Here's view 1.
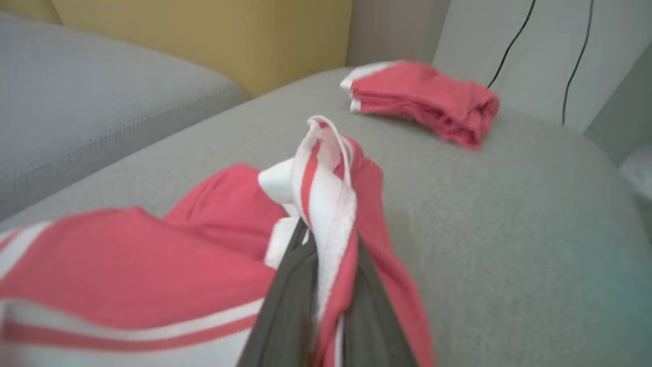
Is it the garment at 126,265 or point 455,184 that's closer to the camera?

the garment at 126,265

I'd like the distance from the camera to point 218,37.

49.0 centimeters

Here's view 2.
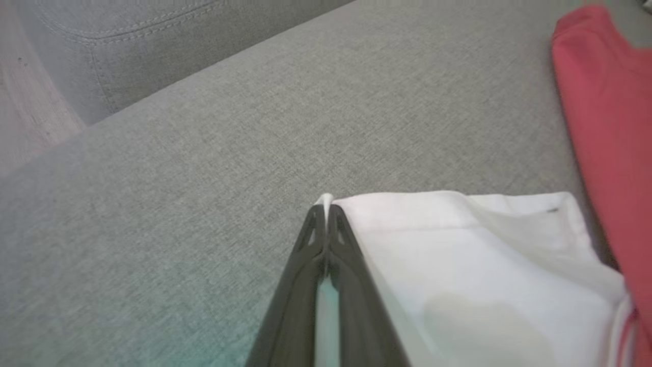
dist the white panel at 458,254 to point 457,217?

1.5 centimeters

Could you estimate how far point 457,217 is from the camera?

10.4 centimeters

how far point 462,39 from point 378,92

8.8 centimeters

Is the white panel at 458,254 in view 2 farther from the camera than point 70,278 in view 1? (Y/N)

N

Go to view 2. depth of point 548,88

16.0 centimeters

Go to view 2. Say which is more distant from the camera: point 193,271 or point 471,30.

point 471,30

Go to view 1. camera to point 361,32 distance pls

64.0 centimeters

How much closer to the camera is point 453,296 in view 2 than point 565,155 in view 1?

19.9 centimeters

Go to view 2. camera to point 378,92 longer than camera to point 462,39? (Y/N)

N

